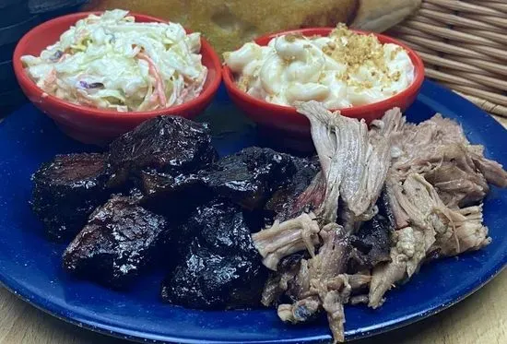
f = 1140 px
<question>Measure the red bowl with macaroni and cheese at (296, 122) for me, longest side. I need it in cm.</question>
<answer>9.9 centimeters</answer>
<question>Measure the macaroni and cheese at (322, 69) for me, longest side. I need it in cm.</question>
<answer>9.9 centimeters</answer>
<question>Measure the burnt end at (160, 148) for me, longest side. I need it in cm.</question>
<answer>4.9 centimeters</answer>
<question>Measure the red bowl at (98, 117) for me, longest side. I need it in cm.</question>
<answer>10.2 centimeters</answer>
